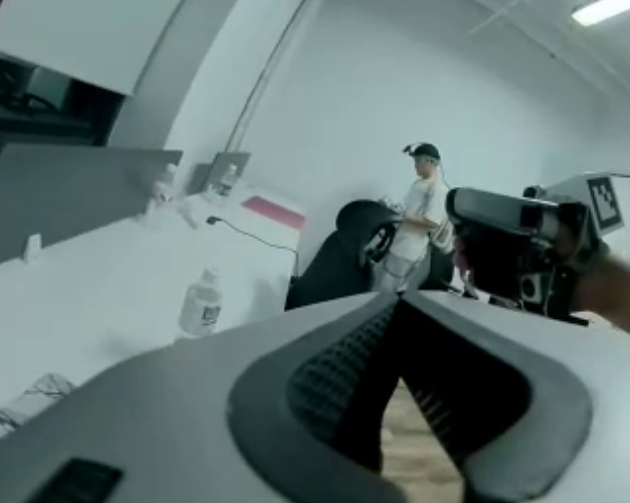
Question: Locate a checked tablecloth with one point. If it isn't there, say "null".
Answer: null

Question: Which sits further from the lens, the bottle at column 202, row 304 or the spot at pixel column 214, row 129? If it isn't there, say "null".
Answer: spot at pixel column 214, row 129

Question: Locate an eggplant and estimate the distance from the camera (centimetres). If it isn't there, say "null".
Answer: null

